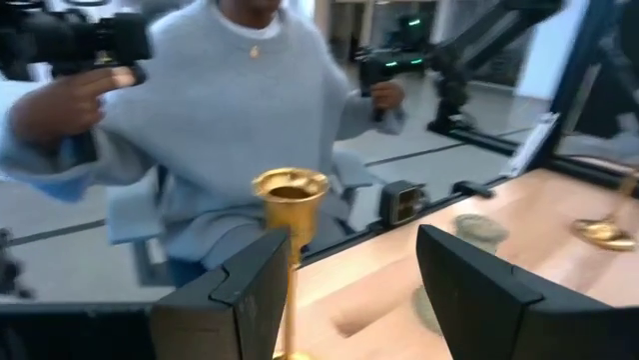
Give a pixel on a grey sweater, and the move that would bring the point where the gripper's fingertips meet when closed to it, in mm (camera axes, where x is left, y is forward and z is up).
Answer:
(241,120), offset (165, 515, 137)

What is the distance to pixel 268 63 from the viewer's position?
2.026ft

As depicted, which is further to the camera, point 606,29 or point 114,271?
point 114,271

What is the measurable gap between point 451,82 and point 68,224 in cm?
172.8

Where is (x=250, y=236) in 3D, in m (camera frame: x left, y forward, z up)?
(0.157, 0.718, -0.122)

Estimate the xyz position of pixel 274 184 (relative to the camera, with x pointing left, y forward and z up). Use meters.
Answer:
(0.022, 0.152, -0.001)

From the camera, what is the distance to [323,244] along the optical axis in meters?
0.38

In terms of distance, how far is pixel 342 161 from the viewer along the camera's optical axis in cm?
93.3

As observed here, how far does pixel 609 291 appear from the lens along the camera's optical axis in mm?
327

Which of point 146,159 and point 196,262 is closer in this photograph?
point 146,159

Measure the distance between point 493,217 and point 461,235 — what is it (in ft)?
0.78

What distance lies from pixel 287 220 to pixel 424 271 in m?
0.06

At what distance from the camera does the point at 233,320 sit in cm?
5.8

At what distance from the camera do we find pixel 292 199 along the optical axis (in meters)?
0.14

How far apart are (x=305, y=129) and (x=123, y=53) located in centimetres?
41.4

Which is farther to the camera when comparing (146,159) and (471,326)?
(146,159)

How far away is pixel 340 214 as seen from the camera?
0.88m

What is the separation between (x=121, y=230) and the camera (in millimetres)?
649
